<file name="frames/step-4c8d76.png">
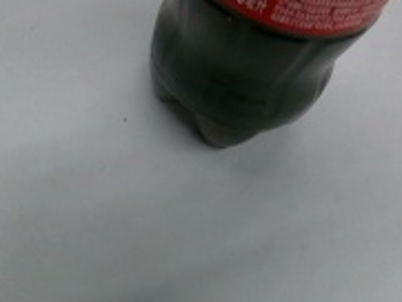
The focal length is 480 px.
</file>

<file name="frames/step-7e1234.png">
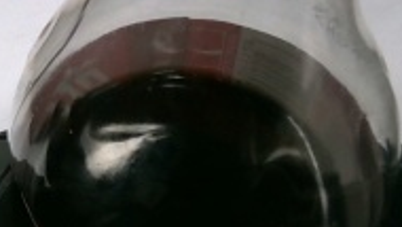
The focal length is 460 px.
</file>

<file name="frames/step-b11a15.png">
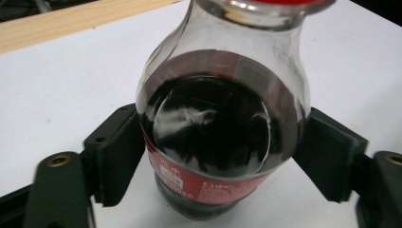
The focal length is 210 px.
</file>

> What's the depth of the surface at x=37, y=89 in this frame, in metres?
0.190 m.
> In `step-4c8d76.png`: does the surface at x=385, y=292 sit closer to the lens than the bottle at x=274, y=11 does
Nope.
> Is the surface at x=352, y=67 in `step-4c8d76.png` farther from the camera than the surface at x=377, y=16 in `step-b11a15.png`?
Nope.
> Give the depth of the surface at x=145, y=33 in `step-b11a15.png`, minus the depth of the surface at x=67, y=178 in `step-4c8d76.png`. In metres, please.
0.093 m.
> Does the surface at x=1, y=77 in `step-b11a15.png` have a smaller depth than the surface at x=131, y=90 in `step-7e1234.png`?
Nope.
